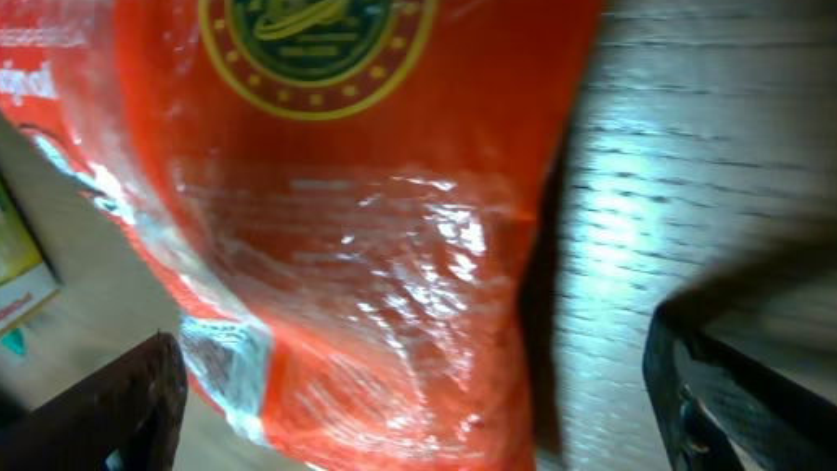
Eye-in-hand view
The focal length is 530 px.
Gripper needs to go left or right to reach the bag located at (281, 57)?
For the bag located at (281, 57), it's left.
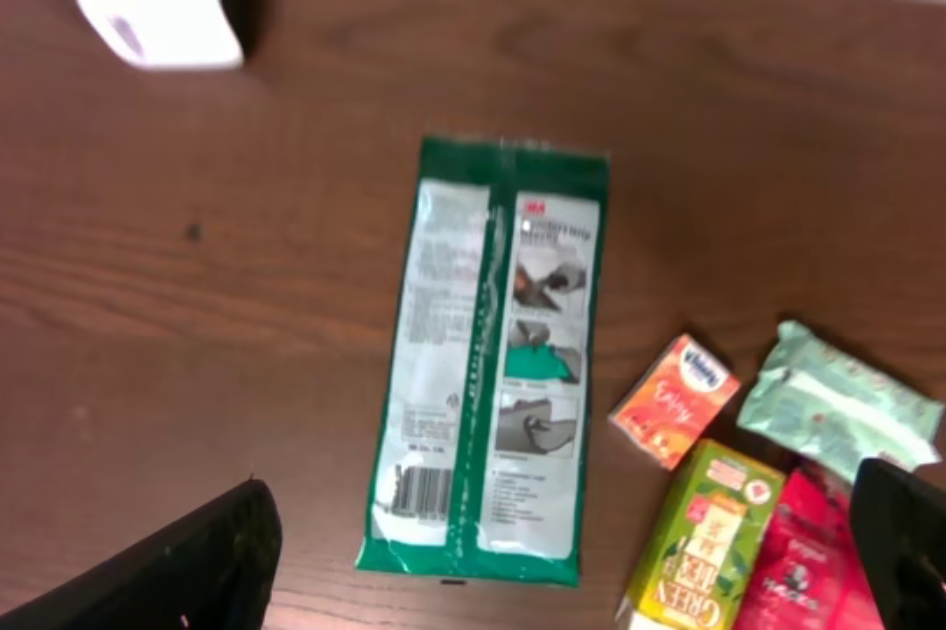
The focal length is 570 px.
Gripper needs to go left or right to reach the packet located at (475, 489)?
For the packet located at (475, 489), it's left.
